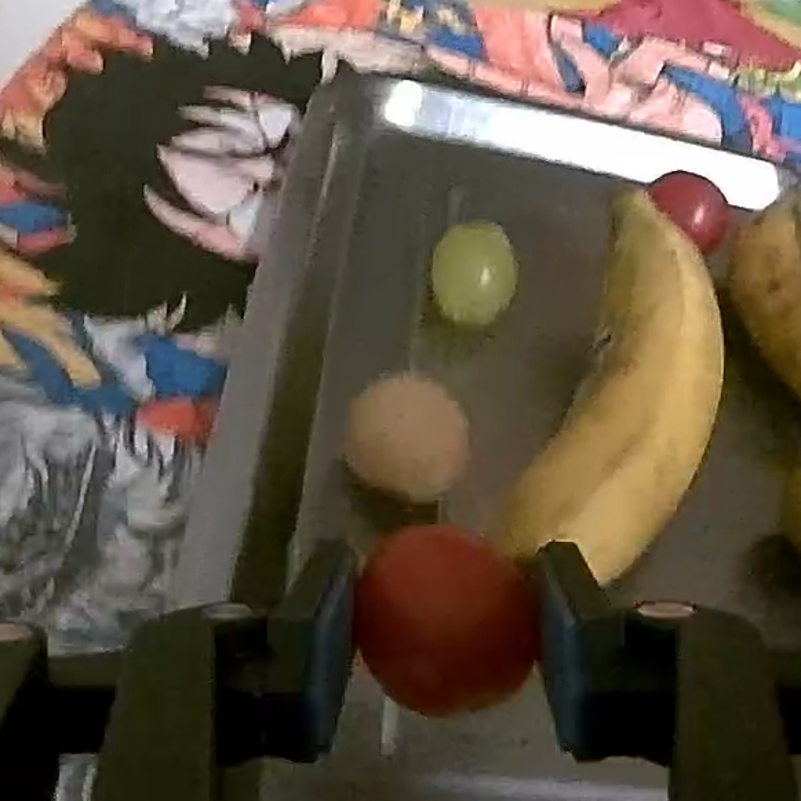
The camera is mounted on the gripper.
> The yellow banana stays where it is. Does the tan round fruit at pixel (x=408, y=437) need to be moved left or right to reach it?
right
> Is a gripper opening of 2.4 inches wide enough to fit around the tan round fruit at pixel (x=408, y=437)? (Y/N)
Y
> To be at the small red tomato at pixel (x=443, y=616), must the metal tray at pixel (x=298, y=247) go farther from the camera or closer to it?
closer
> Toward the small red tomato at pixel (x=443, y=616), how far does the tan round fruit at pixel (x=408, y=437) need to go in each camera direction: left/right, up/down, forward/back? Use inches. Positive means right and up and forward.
(0.3, -0.6, -3.2)
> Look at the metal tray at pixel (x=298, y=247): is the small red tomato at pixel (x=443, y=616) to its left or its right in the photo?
right
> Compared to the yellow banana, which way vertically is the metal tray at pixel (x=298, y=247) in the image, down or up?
up
